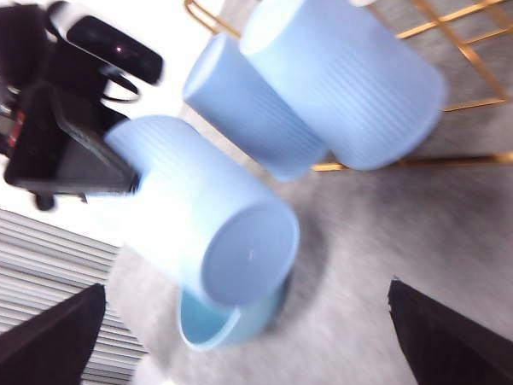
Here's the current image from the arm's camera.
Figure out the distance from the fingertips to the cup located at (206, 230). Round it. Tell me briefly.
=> The distance from the fingertips to the cup located at (206, 230) is 3 inches.
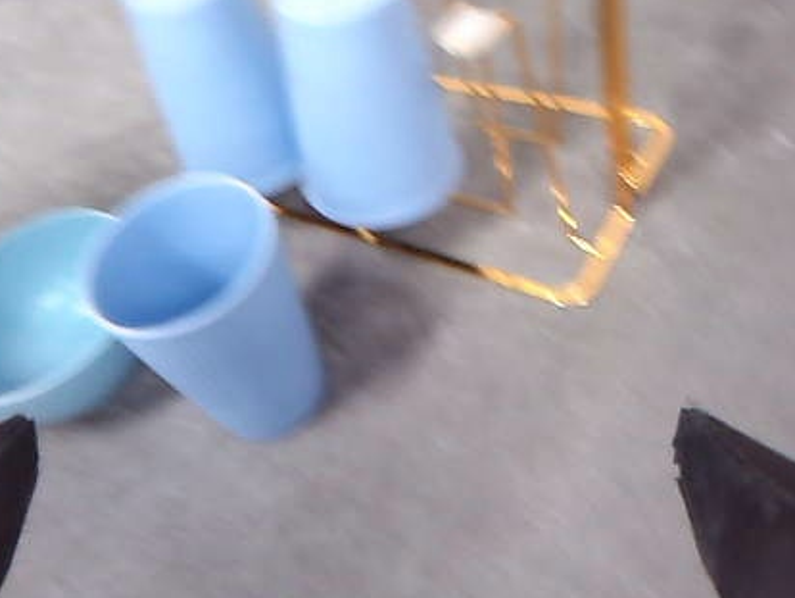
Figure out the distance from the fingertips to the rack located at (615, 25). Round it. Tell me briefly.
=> The distance from the fingertips to the rack located at (615, 25) is 11 inches.
